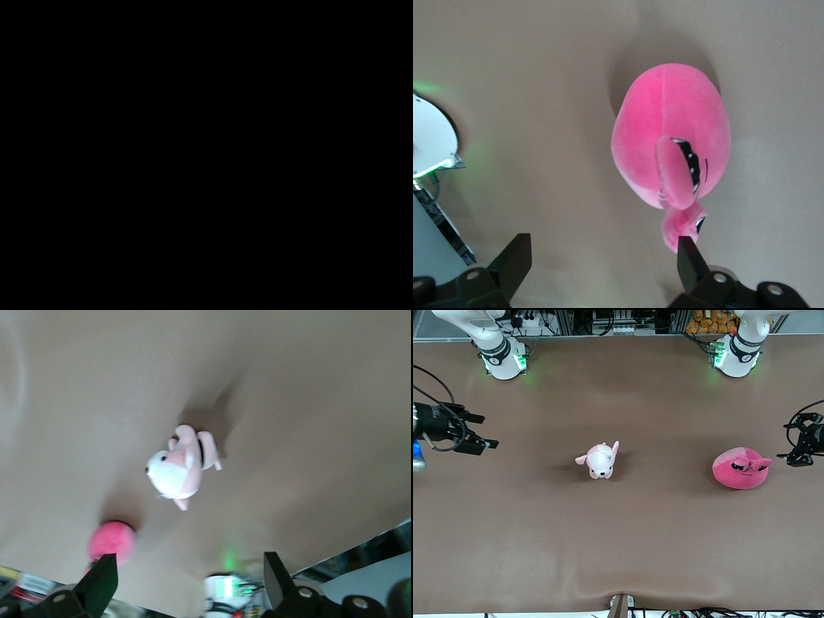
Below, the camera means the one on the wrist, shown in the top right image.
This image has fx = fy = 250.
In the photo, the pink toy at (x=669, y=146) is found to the right of the gripper.
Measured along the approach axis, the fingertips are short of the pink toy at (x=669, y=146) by 0.045 metres.
